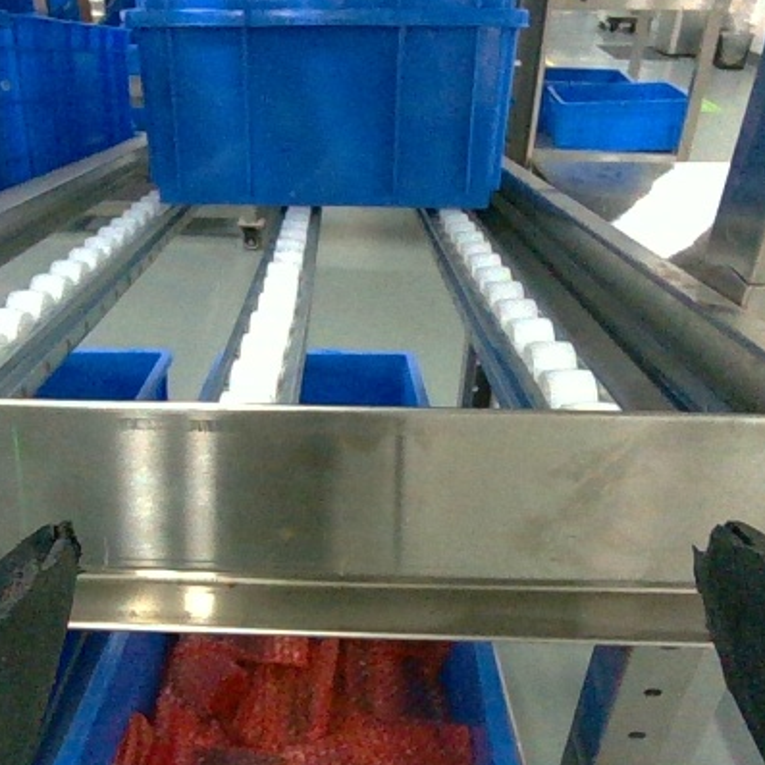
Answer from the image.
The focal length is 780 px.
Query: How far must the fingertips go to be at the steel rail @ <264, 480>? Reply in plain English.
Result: Measured at the fingertips, my distance to the steel rail @ <264, 480> is 0.168 m.
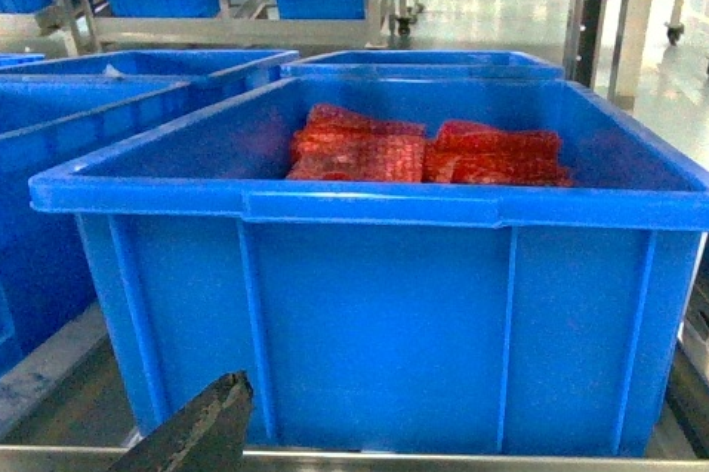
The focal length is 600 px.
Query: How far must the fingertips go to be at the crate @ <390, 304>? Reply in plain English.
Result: Measured at the fingertips, my distance to the crate @ <390, 304> is 0.205 m.
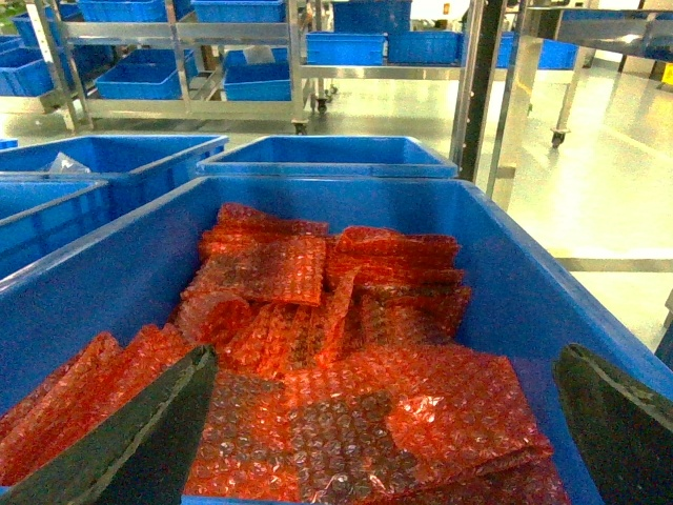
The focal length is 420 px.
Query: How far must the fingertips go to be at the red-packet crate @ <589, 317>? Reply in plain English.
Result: Measured at the fingertips, my distance to the red-packet crate @ <589, 317> is 0.164 m.
